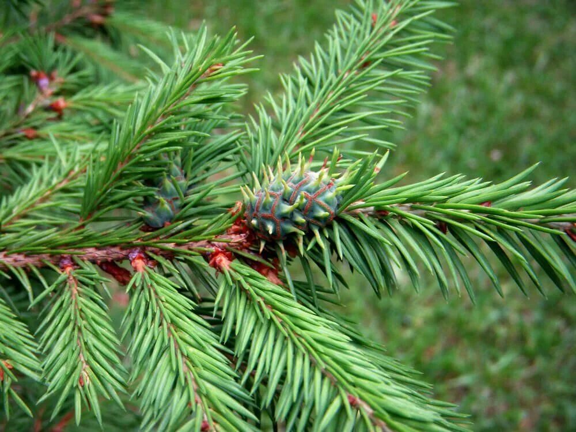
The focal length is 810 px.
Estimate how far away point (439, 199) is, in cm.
20.6
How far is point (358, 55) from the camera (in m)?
0.25
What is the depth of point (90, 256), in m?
0.23
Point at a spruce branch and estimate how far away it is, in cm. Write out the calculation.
Pixel: (163, 114)
Endpoints: (80, 215), (234, 35)
Apparent size = sqrt((234 - 80)^2 + (215 - 35)^2) = 237 px
True size ≈ 6.5 cm
Distance from the camera = focal length * true size / apparent size = 810 * 6.5 / 237 = 22.2 cm
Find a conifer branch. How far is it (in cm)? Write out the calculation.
Pixel: (79, 342)
Endpoints: (69, 258), (99, 421)
Apparent size = sqrt((99 - 69)^2 + (421 - 258)^2) = 166 px
True size ≈ 4.3 cm
Distance from the camera = focal length * true size / apparent size = 810 * 4.3 / 166 = 21.0 cm
